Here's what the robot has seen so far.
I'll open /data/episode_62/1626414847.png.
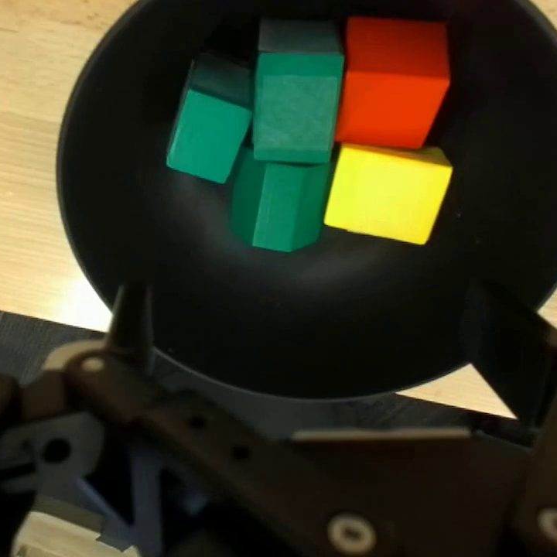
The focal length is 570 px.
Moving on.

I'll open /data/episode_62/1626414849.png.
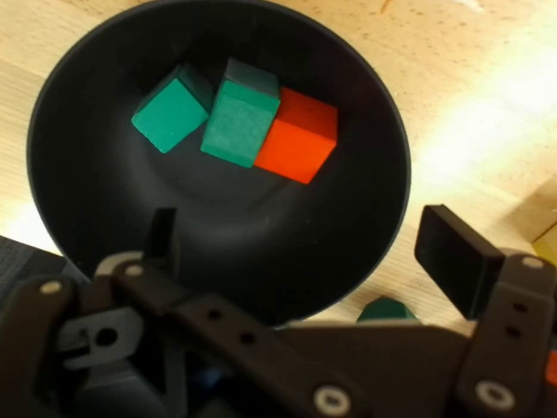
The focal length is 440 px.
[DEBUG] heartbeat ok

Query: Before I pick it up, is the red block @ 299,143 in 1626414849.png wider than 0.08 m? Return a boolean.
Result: false
